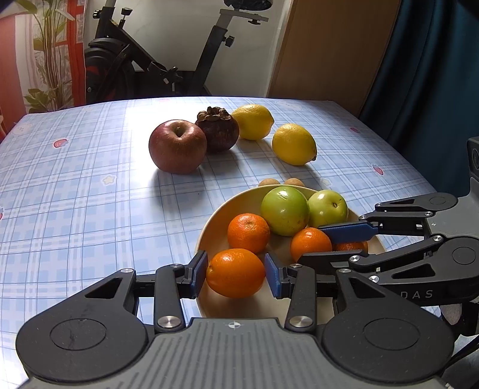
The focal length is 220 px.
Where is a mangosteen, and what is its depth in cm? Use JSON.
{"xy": [218, 129], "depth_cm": 27.0}
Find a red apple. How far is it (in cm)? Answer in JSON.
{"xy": [177, 147], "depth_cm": 22.3}
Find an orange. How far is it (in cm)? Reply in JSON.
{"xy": [236, 273], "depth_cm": 13.7}
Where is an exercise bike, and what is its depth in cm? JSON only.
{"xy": [135, 69], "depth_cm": 91.5}
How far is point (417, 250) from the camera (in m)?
0.106
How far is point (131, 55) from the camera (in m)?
0.824
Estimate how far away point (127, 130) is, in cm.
31.8
